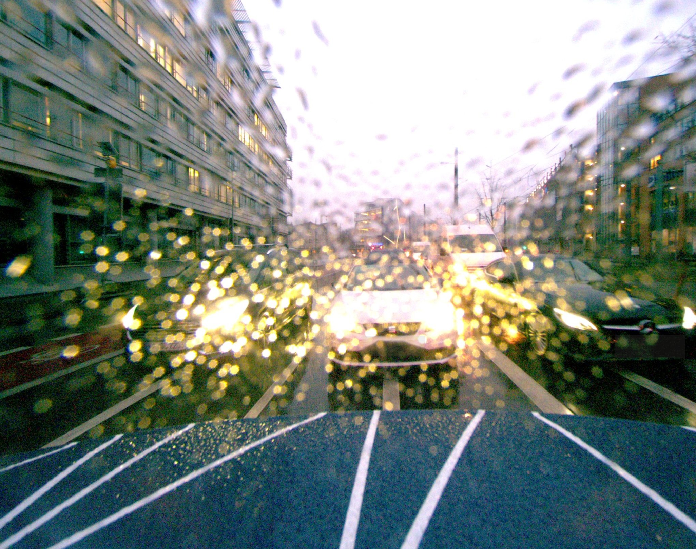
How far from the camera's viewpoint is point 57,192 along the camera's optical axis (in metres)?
13.8

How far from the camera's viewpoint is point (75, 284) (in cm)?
1387

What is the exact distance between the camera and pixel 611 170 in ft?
157

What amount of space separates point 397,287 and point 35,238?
14.0 meters

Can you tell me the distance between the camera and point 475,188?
16267 millimetres

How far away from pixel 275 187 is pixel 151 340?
40769mm

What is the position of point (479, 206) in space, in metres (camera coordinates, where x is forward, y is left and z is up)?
(16.33, -7.44, 3.80)

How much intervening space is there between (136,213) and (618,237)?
64.2 meters

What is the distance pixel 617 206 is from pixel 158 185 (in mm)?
66644

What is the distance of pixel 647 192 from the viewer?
142 feet

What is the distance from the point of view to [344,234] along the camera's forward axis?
73777 millimetres

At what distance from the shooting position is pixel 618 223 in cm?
4962

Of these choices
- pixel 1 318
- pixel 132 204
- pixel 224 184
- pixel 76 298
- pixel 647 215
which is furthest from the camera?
pixel 647 215

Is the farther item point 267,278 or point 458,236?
point 458,236

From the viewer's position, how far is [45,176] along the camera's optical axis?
12055 millimetres

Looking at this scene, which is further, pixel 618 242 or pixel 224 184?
pixel 618 242

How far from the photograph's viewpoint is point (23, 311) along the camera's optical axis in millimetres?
10571

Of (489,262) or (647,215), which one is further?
(647,215)

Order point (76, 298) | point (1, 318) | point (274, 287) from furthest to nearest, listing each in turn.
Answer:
1. point (76, 298)
2. point (1, 318)
3. point (274, 287)

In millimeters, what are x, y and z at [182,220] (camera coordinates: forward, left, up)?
(22750, 11346, 3838)

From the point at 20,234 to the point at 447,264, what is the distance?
623 inches

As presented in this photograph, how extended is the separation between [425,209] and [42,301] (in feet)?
159

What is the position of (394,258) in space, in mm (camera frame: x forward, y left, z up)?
(12230, -1951, 638)
